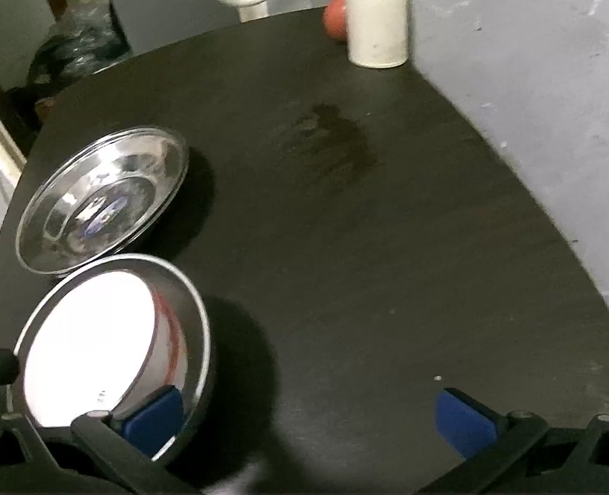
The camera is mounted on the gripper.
Find the depth of the spot at pixel (220,49).
1: 50cm 2: 178cm 3: 335cm 4: 94cm
1
How far is the spot at pixel (35,150) to the white canister at (376,21)?
1: 204cm 2: 74cm 3: 44cm 4: 123cm
3
What's the depth to the white canister at (376,21)?
1: 9cm 2: 36cm 3: 18cm
2
